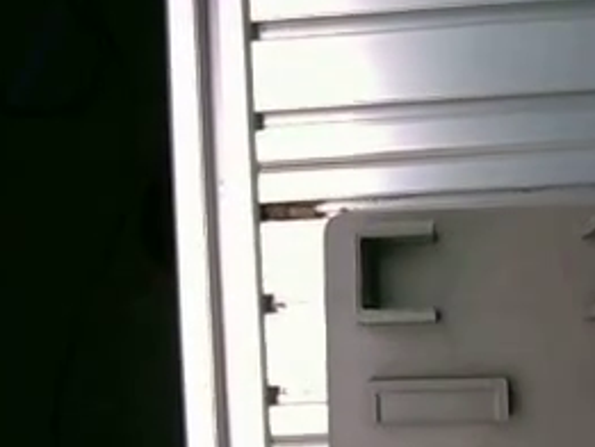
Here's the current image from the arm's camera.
The camera sees the ribbed metal counter at x=573, y=14 at a depth of 385 millimetres.
The z-distance from the camera to the grey fixture plate at x=573, y=402 is 362 millimetres.
By my estimate, the spot at x=356, y=370 is 380 millimetres from the camera.
distance from the spot at x=356, y=370 to the spot at x=21, y=215 is roughly 993 millimetres
Of the spot at x=58, y=404 and the spot at x=295, y=329, the camera is farther from the spot at x=58, y=404.
By my estimate, the spot at x=85, y=151 is 1281 millimetres from the camera.
Looking at the spot at x=475, y=224 and the spot at x=21, y=215, the camera sits closer to the spot at x=475, y=224.
The camera sees the spot at x=106, y=222 at a depth of 1266 millimetres.
